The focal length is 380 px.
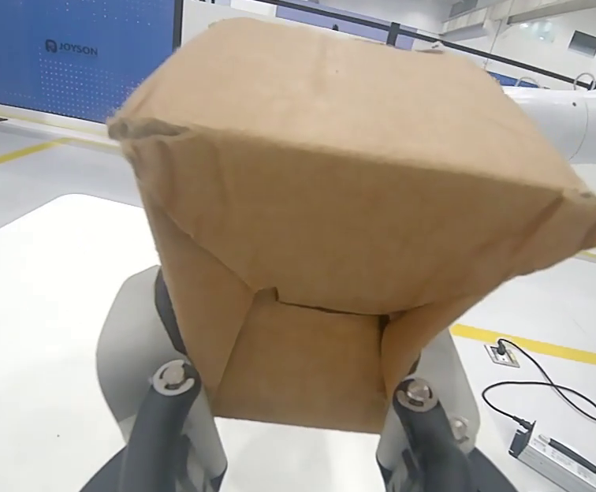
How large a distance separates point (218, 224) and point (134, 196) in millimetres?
2365

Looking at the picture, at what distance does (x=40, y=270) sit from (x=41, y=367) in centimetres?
15.2

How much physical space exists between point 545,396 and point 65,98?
3535 millimetres

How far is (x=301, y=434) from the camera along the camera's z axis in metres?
0.289

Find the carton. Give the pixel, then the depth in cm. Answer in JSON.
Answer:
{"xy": [355, 195], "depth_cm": 6.6}

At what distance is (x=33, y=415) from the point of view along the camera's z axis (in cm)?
25.2

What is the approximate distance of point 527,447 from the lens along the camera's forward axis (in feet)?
3.298

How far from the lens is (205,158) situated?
6.4 centimetres

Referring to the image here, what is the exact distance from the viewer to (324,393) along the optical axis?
9.7cm

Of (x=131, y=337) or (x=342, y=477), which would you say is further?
(x=342, y=477)

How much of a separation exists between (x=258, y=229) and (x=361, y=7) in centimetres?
668.1

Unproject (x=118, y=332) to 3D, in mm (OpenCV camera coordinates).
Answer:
(-46, 22, 93)

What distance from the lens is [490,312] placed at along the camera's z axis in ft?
6.114

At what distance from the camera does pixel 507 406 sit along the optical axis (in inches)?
49.57

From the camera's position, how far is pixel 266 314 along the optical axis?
9.2 centimetres

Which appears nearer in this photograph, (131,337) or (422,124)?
(422,124)

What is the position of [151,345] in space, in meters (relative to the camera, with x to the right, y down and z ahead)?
(-0.037, 0.025, 0.094)
